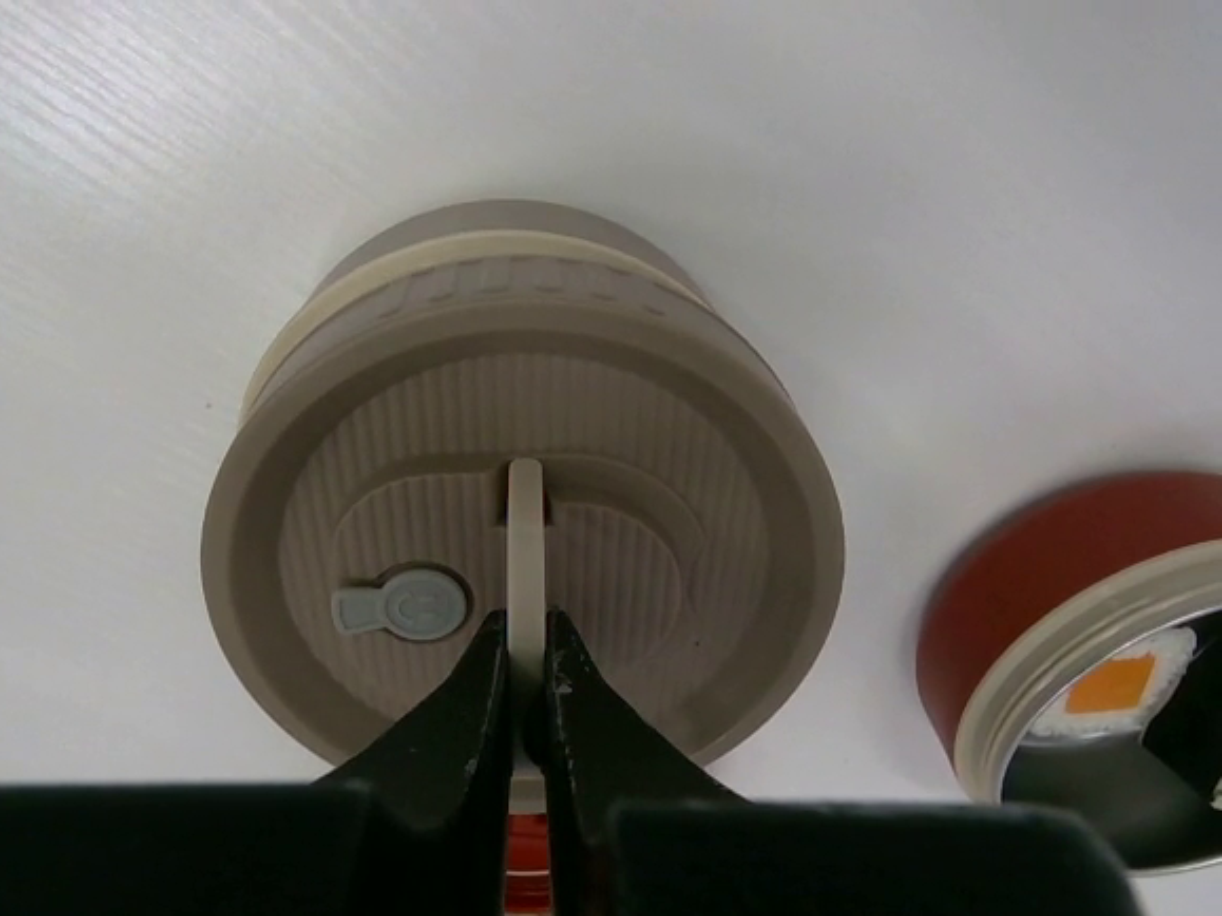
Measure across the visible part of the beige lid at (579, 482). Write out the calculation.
Real span ≈ 10.4 cm
Edge pixels: (216, 482), (830, 482)
Span in pixels = 830 - 216 = 614 px
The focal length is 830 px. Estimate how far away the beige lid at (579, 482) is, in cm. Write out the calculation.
Distance from the camera = focal length * real span / span in pixels = 830 * 10.4 / 614 = 14.1 cm
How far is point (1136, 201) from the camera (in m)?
0.186
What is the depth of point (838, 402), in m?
0.212
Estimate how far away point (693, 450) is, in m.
0.141
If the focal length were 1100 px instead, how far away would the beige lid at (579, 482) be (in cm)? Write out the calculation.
Distance from the camera = focal length * real span / span in pixels = 1100 * 10.4 / 614 = 18.6 cm
